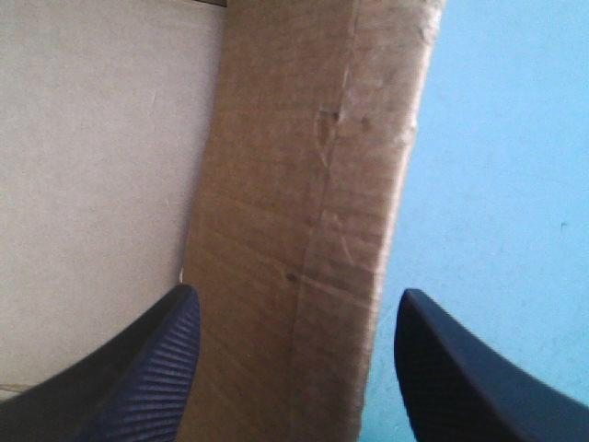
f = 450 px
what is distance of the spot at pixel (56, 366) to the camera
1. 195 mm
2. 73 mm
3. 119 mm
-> 1
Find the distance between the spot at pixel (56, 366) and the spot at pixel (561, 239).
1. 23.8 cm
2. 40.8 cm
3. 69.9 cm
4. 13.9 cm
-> 1
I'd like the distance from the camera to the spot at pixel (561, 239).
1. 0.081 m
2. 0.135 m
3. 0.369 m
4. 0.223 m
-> 4
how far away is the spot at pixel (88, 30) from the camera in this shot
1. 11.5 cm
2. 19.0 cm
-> 2
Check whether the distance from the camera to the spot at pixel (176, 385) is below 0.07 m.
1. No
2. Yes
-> 1
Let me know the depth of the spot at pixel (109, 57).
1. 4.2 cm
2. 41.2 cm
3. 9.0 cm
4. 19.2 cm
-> 4
